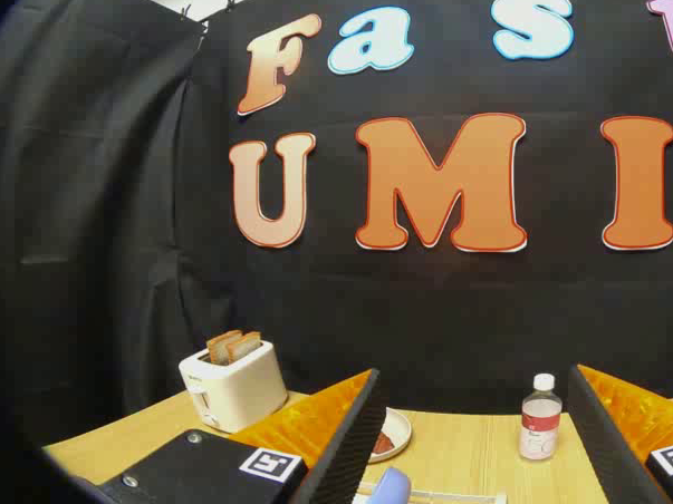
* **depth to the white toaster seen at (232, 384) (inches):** 22.7
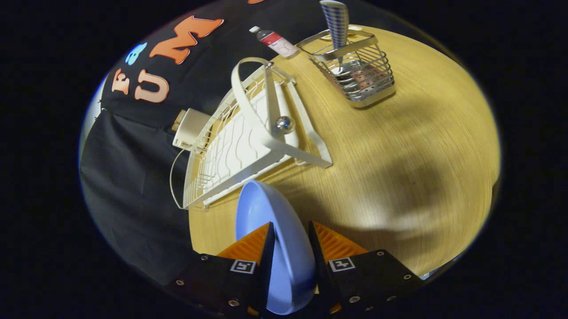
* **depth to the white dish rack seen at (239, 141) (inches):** 12.6
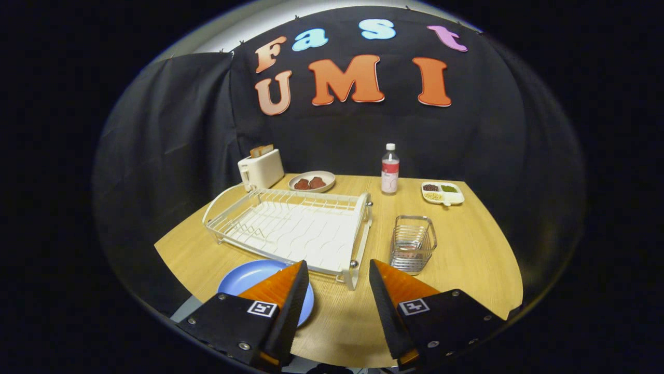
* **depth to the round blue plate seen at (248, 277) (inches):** 10.6
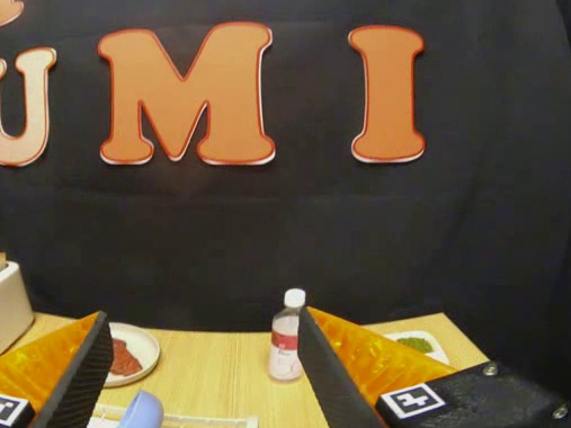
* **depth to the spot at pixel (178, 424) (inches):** 16.2
